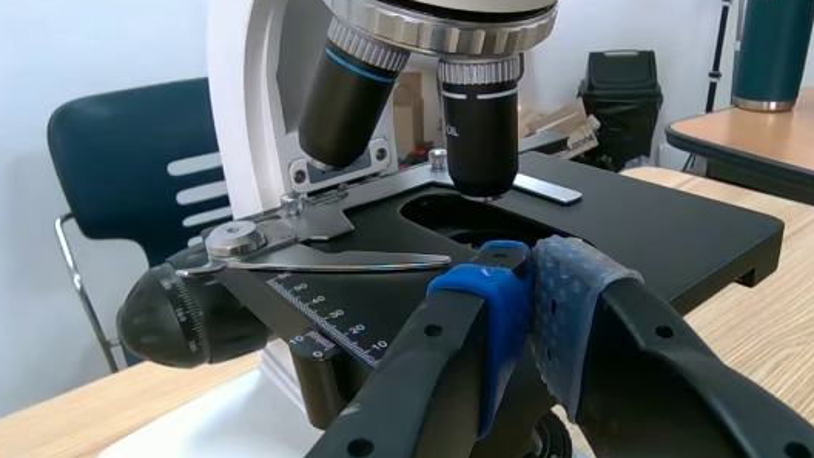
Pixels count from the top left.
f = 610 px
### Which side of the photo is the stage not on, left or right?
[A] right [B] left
B

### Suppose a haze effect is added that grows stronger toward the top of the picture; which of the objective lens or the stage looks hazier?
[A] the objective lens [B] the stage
A

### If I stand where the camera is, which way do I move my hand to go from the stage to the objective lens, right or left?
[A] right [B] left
B

